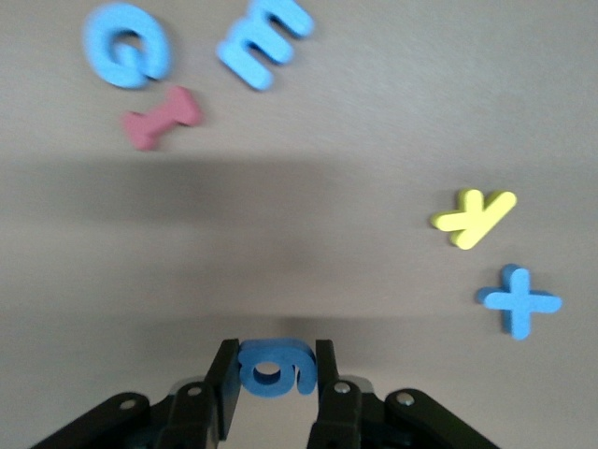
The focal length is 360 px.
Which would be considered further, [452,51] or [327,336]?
[327,336]

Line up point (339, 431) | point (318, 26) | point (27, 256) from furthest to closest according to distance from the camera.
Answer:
1. point (27, 256)
2. point (318, 26)
3. point (339, 431)

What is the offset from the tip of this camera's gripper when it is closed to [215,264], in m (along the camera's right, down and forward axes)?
(-0.031, -0.041, 0.011)

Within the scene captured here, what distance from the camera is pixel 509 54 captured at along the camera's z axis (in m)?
0.155

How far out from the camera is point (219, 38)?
153 millimetres

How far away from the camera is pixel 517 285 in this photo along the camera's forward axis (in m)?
0.172

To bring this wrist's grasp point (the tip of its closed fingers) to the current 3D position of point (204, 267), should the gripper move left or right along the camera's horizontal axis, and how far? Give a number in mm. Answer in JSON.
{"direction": "left", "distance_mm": 36}

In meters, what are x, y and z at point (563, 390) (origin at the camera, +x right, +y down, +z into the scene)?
(0.142, 0.089, 0.193)

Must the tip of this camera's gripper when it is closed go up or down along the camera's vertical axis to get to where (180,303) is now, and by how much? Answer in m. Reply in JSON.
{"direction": "up", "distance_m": 0.021}

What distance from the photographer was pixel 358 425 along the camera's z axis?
0.095 meters

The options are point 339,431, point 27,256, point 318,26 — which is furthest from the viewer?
point 27,256

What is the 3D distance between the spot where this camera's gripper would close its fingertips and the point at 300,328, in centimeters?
2.3

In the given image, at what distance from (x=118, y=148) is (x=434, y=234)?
0.152 m

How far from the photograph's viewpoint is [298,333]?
18.4cm

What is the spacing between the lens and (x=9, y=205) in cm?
16.7

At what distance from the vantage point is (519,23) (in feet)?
0.500

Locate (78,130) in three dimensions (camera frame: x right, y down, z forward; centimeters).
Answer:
(-9.9, -4.3, 16.0)

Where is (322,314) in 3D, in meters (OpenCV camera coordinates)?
(0.011, 0.045, 0.182)

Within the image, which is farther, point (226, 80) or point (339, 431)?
point (226, 80)

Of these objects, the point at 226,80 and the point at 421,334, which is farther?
the point at 421,334

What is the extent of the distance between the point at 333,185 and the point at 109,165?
103 mm

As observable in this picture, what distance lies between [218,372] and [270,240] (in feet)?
0.213

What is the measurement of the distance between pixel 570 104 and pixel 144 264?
21.0 cm

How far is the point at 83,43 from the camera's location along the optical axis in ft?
0.500

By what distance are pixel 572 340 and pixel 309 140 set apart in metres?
0.171

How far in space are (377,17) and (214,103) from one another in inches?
3.10

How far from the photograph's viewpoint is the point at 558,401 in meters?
0.195
